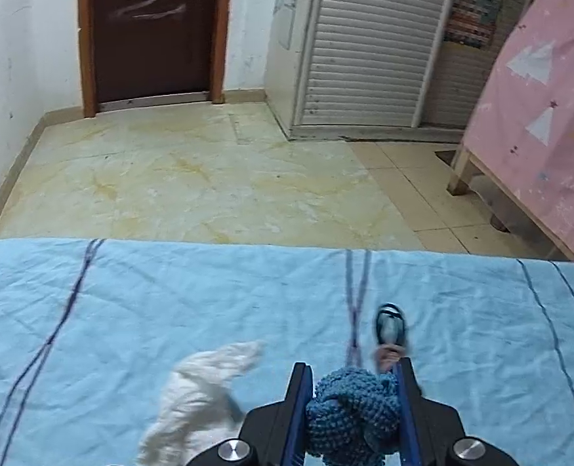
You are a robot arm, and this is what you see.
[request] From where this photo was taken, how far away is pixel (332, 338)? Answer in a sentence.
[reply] The z-distance from the camera to pixel (332, 338) is 0.25 metres.
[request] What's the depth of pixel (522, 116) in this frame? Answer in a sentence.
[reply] Pixel (522, 116) appears at a camera distance of 1.39 metres.
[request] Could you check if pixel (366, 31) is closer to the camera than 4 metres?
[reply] Yes
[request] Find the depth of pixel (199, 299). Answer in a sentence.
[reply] The camera is separated from pixel (199, 299) by 0.27 metres.
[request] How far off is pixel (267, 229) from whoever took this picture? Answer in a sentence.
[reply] The estimated depth of pixel (267, 229) from the camera is 1.54 metres.
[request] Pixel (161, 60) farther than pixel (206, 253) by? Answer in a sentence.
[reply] Pixel (161, 60) is farther from the camera than pixel (206, 253) by 1.97 metres.
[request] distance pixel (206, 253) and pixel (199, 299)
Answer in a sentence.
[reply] Pixel (206, 253) and pixel (199, 299) are 0.05 metres apart.
